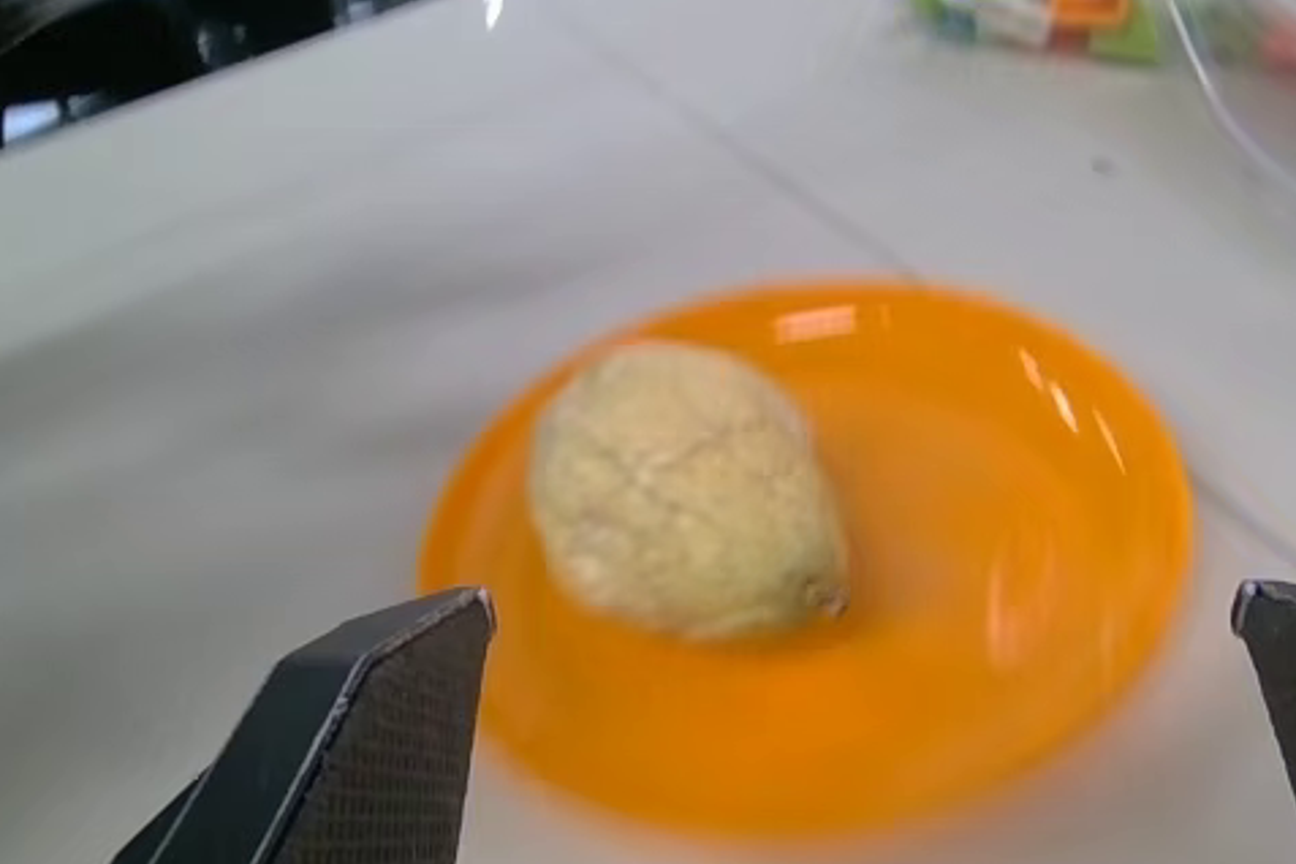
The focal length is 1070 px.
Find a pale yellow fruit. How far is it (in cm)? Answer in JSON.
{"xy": [680, 501], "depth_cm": 25.4}
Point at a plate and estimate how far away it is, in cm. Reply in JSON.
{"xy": [1006, 474], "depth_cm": 29.7}
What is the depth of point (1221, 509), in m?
0.283
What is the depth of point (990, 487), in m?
0.294
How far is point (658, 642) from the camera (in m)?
0.276
